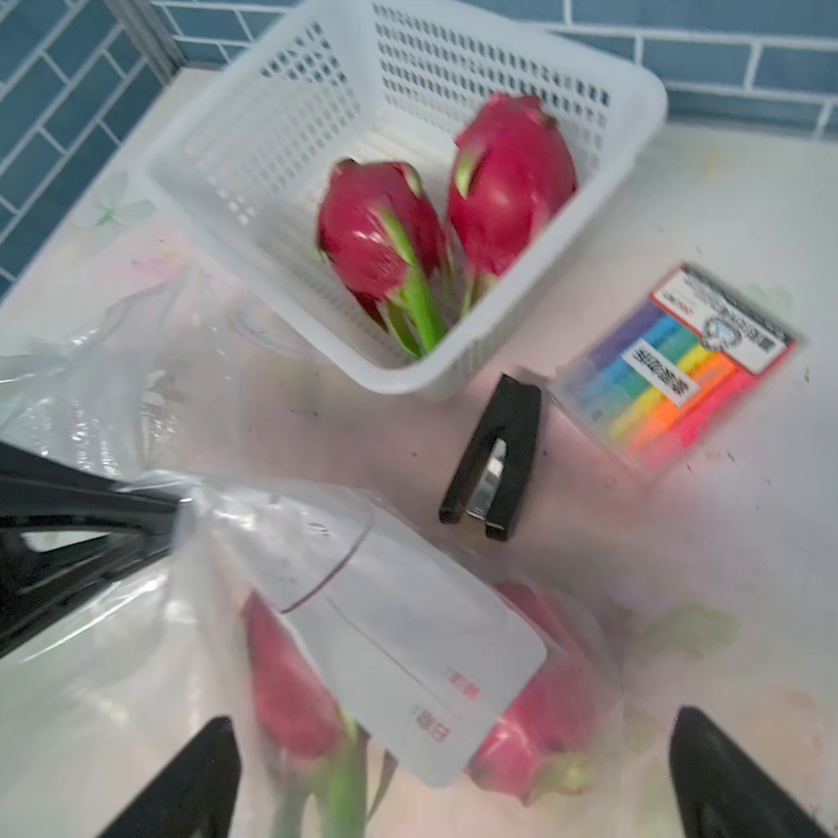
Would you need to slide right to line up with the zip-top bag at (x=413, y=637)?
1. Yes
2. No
2
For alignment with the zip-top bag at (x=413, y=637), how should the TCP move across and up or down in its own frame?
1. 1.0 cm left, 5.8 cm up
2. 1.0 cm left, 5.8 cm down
2
